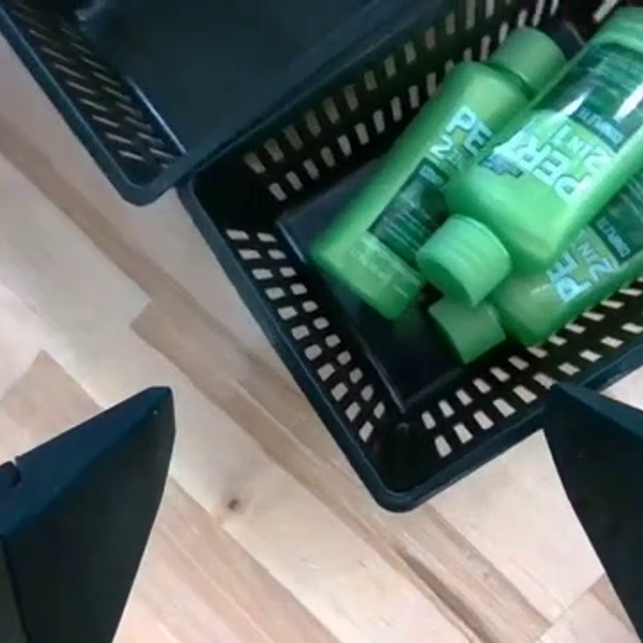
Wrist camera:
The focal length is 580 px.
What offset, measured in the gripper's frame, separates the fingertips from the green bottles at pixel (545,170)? Right by 4.8 cm, up by 4.0 cm, forward by 5.8 cm.
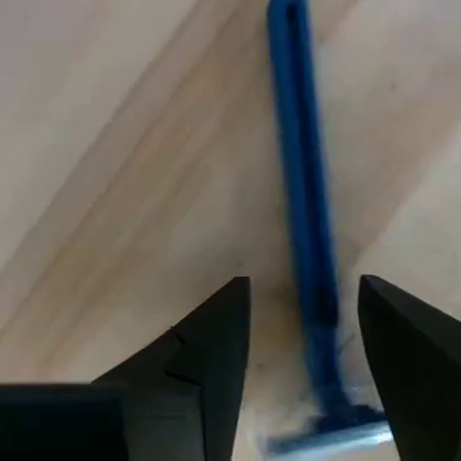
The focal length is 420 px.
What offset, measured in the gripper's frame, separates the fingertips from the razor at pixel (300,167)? Left by 0.4 cm, up by 3.4 cm, forward by 0.7 cm.
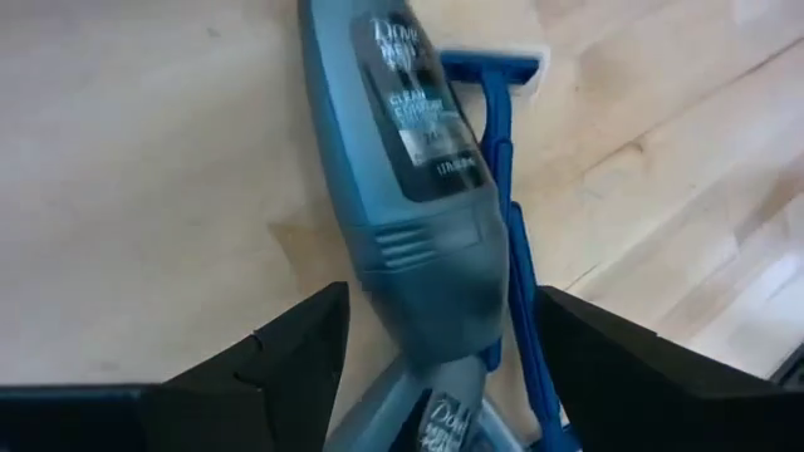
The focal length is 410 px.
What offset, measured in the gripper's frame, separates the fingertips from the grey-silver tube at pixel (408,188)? Left by 0.9 cm, up by 3.0 cm, forward by 0.3 cm.
